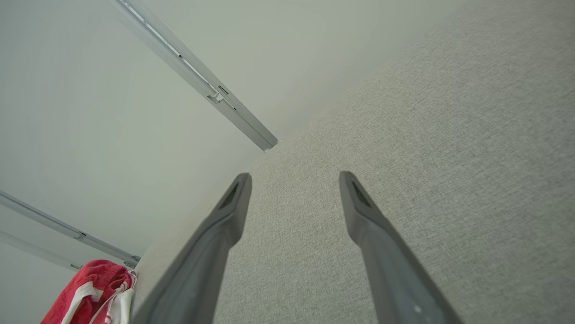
camera-to-spot at column 338, row 98 distance	41.5 centimetres
lens-to-spot at column 312, row 53 distance	63.1 centimetres
depth at the spot at column 230, row 272	28.1 centimetres
